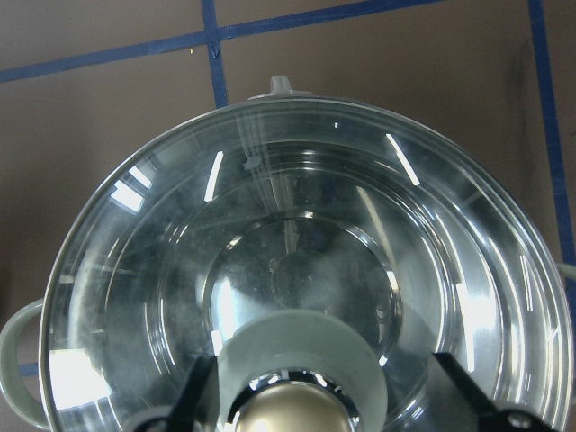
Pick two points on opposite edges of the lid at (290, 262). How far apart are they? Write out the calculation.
True size ≈ 21.8 cm
Edges: (56, 264), (552, 261)
Size in the image = √((552 − 56)² + (264 − 261)²) = 496 px
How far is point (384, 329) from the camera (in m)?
0.286
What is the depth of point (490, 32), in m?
0.307
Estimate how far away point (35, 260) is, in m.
0.334
